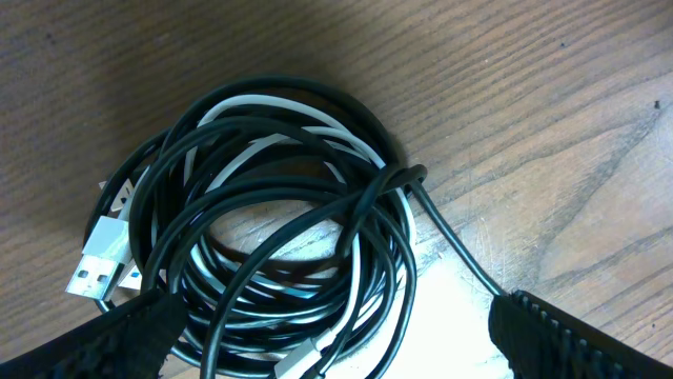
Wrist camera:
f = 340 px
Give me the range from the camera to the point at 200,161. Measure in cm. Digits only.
12.4
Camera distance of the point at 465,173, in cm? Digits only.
15.3
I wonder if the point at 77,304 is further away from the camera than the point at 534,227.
Nope.
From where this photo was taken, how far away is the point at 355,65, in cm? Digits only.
13.9
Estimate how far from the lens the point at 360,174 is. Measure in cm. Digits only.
12.7
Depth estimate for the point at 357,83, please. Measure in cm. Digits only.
14.0
